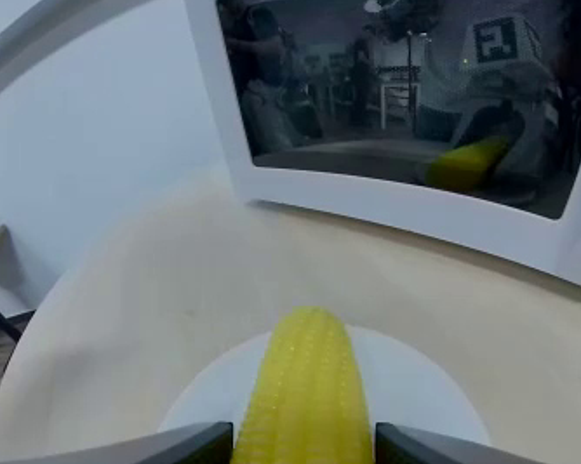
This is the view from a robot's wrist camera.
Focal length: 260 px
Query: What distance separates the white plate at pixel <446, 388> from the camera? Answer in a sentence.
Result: From the lens, the white plate at pixel <446, 388> is about 9.9 centimetres away.
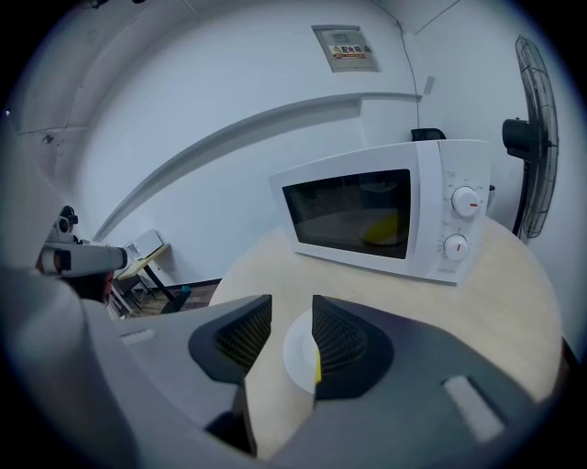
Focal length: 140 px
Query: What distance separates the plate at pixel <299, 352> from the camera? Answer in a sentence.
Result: From the lens, the plate at pixel <299, 352> is about 18.0 centimetres away.
